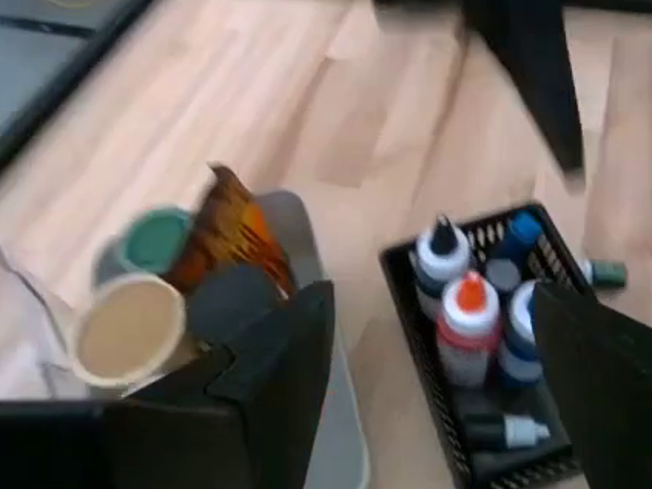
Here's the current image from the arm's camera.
Please say if the bottle seen at (467, 337) is on the left or right of the tool.
Answer: right
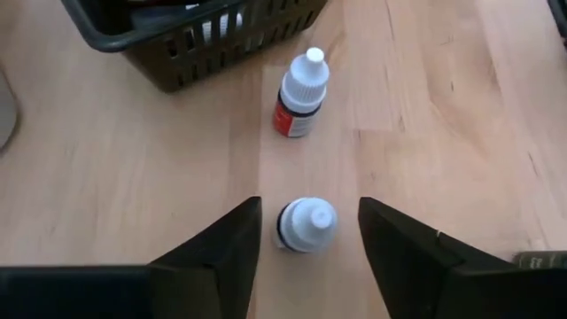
Please say if the basket seen at (178, 49) is on the left or right of the tool.
Answer: left
